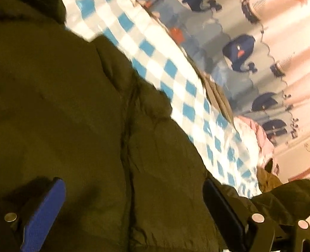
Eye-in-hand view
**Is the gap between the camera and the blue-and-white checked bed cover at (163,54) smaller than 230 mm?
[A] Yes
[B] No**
B

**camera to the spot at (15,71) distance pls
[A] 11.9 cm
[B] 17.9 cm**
A

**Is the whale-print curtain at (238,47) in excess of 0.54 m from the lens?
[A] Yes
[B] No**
A

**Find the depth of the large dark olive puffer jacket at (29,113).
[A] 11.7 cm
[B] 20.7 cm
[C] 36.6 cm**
A

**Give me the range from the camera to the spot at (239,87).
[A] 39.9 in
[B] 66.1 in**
A

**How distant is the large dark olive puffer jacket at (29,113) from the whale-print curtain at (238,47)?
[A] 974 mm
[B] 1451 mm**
A

